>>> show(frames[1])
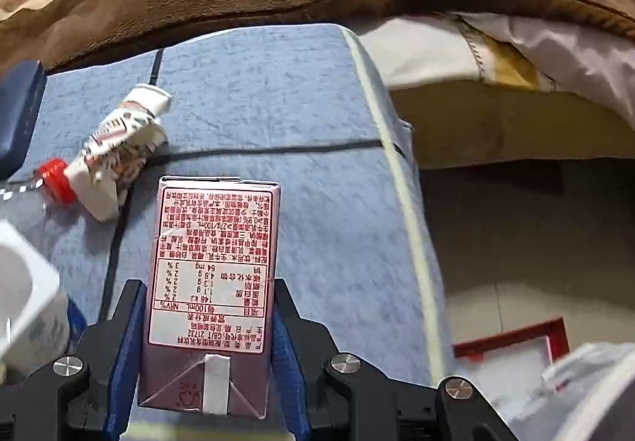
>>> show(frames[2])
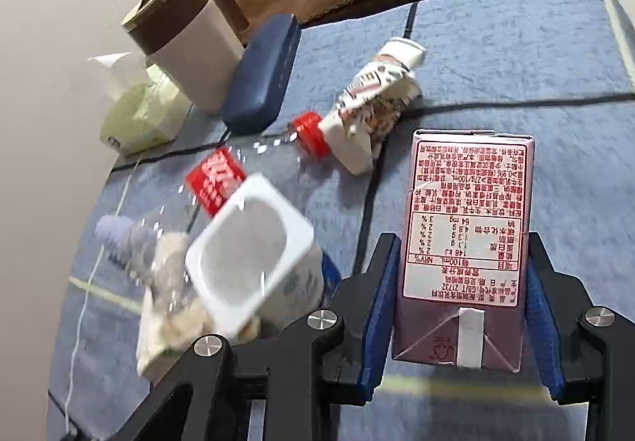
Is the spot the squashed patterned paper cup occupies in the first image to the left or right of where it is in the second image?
Left.
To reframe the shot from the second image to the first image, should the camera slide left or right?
Right.
